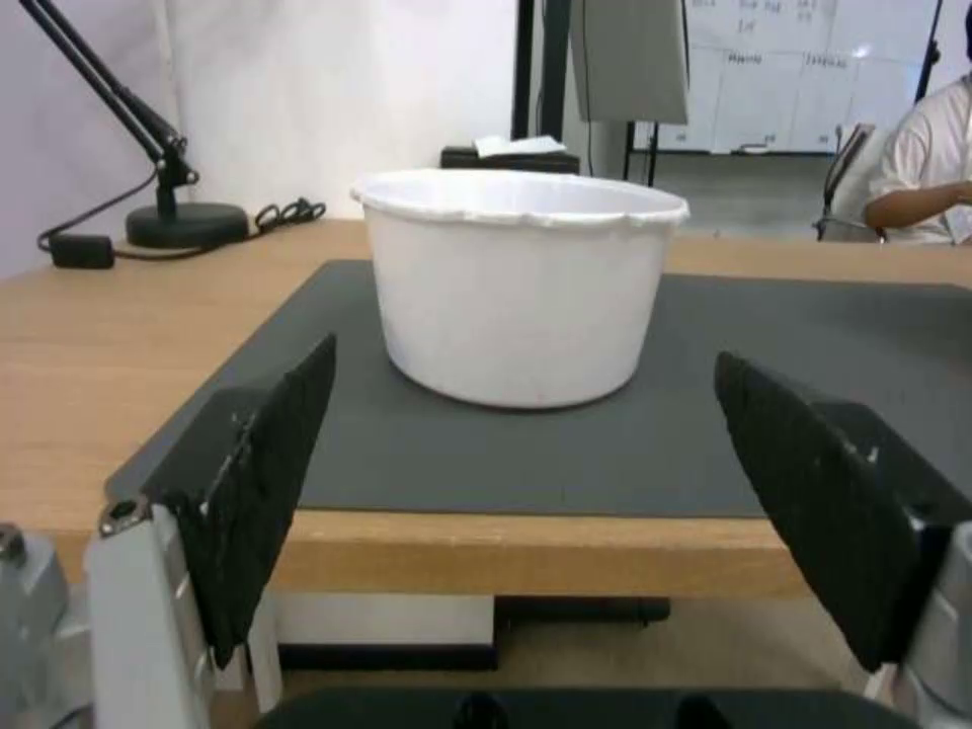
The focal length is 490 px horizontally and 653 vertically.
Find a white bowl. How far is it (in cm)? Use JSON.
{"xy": [517, 276], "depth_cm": 27.1}
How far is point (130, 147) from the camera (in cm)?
77.1
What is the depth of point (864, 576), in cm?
8.0
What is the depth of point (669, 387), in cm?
36.2
